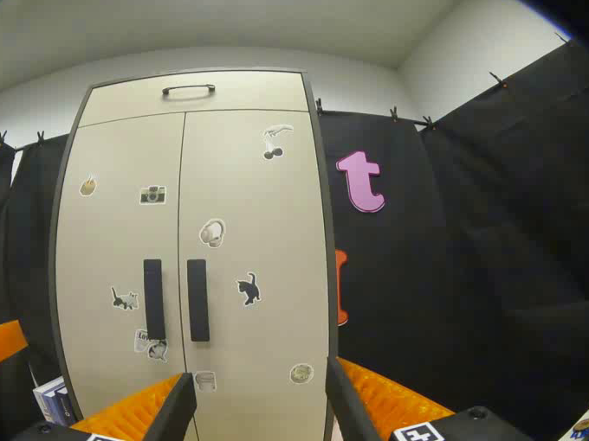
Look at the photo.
Operator: Compute the depth of point <255, 223> in camera coordinates. (in centimetres)
Robot: ~47.9 centimeters
Operator: Give a pixel on a top drawer, and its distance along the optical axis in centimetres.
Robot: <192, 96>, 53.0 centimeters
Operator: Judging from the image, how far is point <404, 85> from point <455, 293> in centimetres?
Robot: ~179.5 centimeters
